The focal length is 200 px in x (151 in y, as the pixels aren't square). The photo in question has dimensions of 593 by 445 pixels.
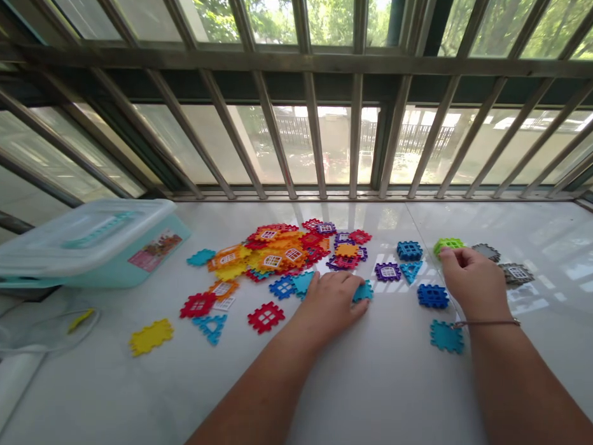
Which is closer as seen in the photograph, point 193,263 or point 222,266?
point 222,266

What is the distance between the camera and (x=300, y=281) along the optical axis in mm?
420

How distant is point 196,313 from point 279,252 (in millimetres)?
194

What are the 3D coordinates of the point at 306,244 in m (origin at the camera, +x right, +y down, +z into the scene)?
(0.029, 0.071, 0.494)

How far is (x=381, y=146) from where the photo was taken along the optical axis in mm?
525

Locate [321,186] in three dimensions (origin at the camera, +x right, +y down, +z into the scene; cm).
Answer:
(8.1, -14.8, 62.1)

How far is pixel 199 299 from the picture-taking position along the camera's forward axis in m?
0.441

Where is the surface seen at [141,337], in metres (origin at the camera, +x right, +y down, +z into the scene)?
(-0.245, 0.253, 0.411)

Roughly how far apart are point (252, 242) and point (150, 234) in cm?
19.0

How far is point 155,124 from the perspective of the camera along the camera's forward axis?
1758 millimetres

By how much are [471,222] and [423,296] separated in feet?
1.936

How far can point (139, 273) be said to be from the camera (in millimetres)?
511

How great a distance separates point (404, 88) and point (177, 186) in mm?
815

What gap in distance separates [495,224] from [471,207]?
204 mm

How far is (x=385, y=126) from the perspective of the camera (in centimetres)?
48.6

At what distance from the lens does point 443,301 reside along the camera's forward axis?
0.307m

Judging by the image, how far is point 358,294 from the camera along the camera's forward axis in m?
0.366

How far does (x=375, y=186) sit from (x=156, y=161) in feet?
2.314

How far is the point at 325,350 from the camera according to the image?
10.11 inches
